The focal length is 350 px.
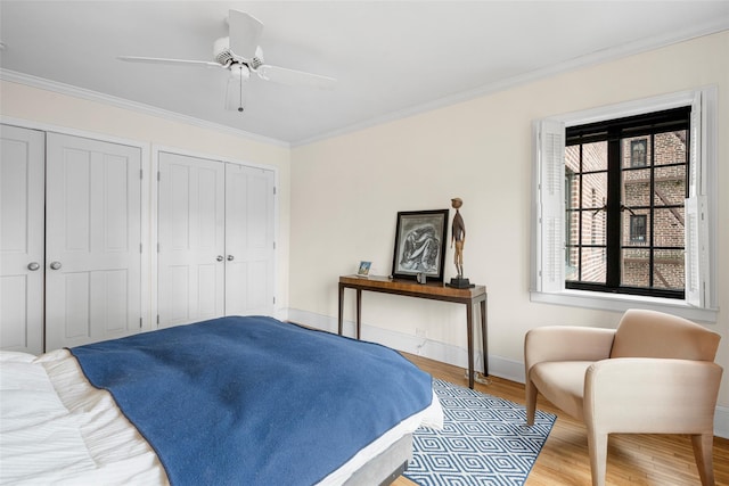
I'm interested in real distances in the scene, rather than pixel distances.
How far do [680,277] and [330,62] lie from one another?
296 cm

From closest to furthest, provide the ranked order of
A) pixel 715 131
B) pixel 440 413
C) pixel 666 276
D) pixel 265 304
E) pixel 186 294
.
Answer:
pixel 440 413 → pixel 715 131 → pixel 666 276 → pixel 186 294 → pixel 265 304

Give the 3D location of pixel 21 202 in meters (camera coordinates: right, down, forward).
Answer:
(-2.85, -0.34, 2.87)

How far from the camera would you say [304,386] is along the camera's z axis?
4.30ft

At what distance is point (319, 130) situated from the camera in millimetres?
4230

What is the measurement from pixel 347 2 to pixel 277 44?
65 centimetres

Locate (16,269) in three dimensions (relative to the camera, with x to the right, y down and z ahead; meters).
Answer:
(-2.87, 0.22, 2.85)

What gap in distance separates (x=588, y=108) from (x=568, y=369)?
188 cm

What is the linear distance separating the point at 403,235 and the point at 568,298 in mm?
1556

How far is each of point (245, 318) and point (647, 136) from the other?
320 centimetres

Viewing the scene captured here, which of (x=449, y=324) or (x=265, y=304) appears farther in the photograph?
(x=265, y=304)

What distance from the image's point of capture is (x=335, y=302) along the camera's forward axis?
429 cm

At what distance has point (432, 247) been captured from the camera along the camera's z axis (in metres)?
3.31

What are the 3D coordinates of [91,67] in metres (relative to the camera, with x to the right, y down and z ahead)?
(-2.15, -1.38, 2.72)

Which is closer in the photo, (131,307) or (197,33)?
(197,33)

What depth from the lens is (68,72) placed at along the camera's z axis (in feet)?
9.17

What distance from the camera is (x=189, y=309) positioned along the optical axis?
12.9 feet

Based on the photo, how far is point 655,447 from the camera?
2002 mm

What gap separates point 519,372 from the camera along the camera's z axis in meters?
2.86

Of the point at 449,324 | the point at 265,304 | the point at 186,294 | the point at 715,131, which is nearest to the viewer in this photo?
the point at 715,131

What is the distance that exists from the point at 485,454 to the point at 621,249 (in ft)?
6.08

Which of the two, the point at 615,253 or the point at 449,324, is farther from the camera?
the point at 449,324

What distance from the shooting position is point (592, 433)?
160 centimetres
